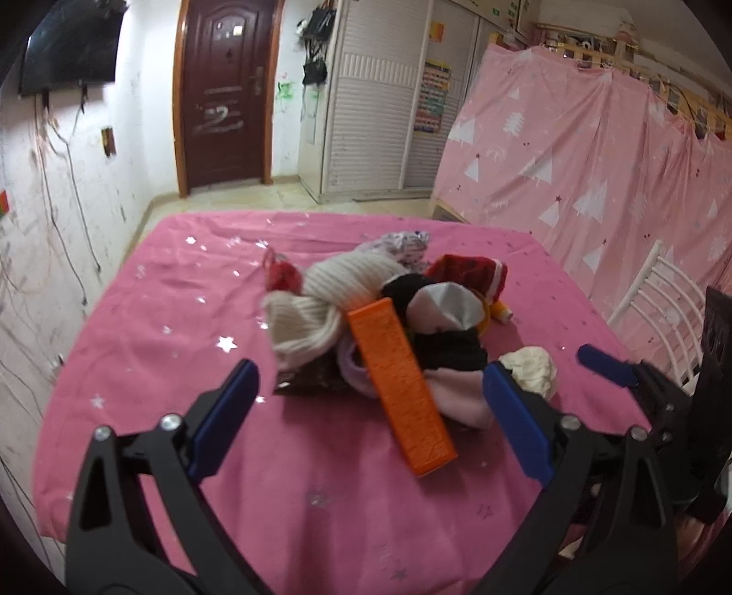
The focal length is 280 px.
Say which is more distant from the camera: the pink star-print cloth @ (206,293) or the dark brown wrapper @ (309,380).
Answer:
That would be the pink star-print cloth.
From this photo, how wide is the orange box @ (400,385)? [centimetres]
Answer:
2.4 cm
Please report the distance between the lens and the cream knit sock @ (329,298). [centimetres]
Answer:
Roughly 15.4 cm from the viewpoint.
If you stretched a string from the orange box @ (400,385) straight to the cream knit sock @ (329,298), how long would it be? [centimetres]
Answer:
Just about 6.0 cm.
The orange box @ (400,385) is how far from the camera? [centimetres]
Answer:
The depth is 12.9 cm.
